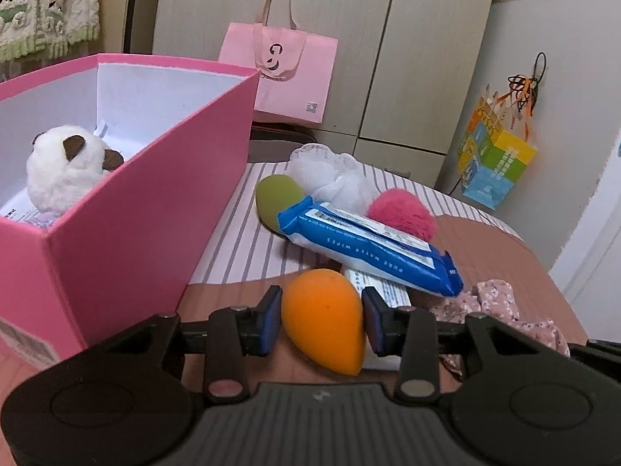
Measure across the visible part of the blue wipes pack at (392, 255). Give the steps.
Real size ≈ 12.8 cm
Opposite edges: (280, 212), (462, 282)
Apparent size = √((462 - 280)² + (282 - 212)²) = 195 px
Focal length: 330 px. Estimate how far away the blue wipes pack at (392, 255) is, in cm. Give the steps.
Depth = focal length × real size / apparent size = 330 × 12.8 / 195 = 21.7 cm
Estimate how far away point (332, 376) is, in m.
0.17
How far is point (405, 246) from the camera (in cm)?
21.8
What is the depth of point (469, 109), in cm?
101.0
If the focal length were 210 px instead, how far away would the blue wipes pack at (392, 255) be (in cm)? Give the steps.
Depth = focal length × real size / apparent size = 210 × 12.8 / 195 = 13.8 cm
